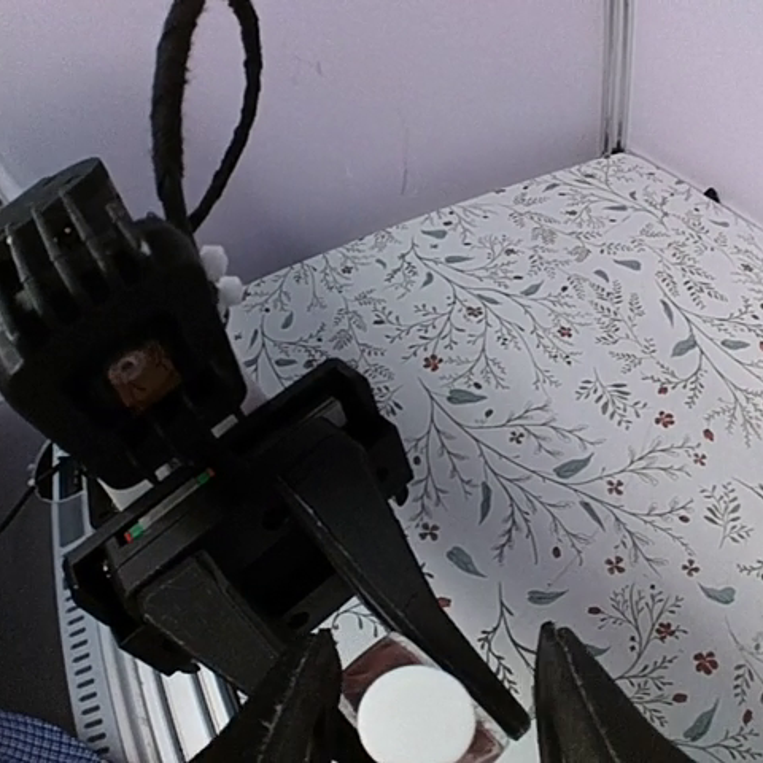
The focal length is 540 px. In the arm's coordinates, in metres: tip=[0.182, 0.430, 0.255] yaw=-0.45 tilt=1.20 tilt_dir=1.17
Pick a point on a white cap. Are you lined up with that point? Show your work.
White cap: at (417, 714)
Spot straight below the gripper: (437, 665)
Gap right in the picture ≈ 0.002 m
Gap up in the picture ≈ -0.015 m
Picture right, in the arm's axes = (cos(yaw), sin(yaw)) = (cos(-0.45), sin(-0.45)) = (0.900, -0.435)
Picture up, in the arm's axes = (-sin(yaw), cos(yaw)) = (0.435, 0.900)
Move = gap right × picture right + gap up × picture up = 0.002 × (0.900, -0.435) + (-0.015) × (0.435, 0.900) = (-0.005, -0.014) m
New position = tip + move = (0.182, 0.430) + (-0.005, -0.014) = (0.177, 0.416) m
Length of the move = √((-0.005)² + (-0.014)²) = 0.015 m
Lined up (within 0.02 m)? 0.015 < 0.02, so yes
